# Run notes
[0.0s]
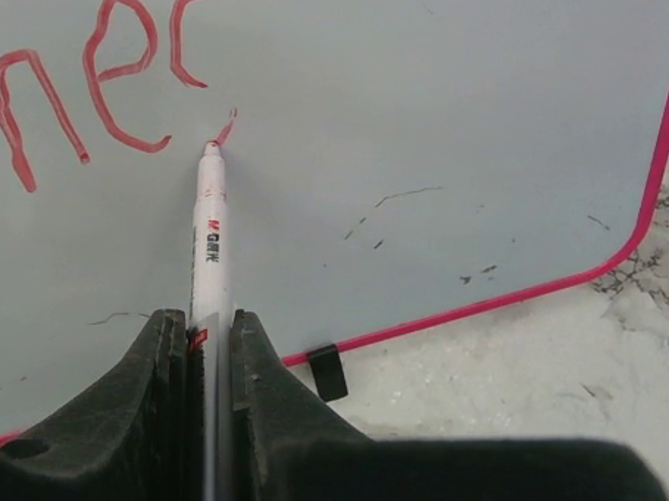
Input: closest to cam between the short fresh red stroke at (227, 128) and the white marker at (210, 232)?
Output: The white marker.
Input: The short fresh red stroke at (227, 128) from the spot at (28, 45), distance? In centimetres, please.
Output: Roughly 6.2 cm.
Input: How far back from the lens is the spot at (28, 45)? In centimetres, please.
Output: Roughly 15.9 cm.
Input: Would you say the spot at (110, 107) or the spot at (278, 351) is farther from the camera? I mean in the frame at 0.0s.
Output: The spot at (278, 351).
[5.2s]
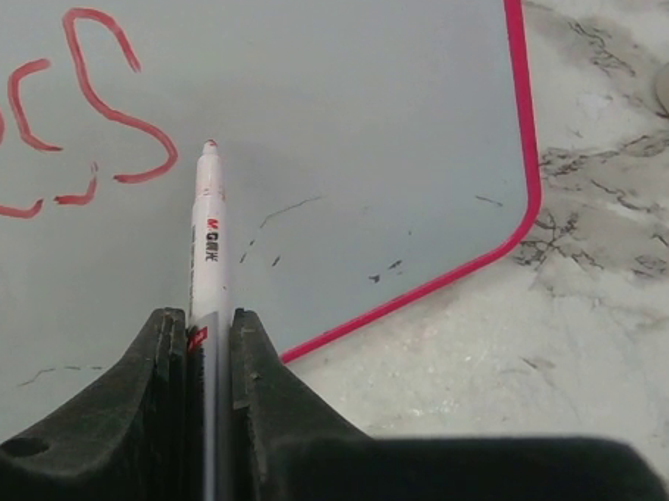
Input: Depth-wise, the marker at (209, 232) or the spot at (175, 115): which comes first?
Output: The marker at (209, 232).
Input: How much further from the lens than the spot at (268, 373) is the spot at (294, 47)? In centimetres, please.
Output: Roughly 9.9 cm.
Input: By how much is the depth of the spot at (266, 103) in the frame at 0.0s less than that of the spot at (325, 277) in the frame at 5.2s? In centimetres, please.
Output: 6.9 cm.
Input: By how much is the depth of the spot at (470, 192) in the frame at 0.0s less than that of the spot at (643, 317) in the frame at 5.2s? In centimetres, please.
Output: 7.9 cm.
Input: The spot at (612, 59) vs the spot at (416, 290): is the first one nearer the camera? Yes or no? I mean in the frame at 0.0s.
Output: Yes.
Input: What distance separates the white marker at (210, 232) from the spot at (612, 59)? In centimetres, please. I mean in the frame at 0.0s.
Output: Roughly 14.5 cm.
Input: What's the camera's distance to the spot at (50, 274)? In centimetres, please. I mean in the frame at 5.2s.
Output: Roughly 21.2 cm.
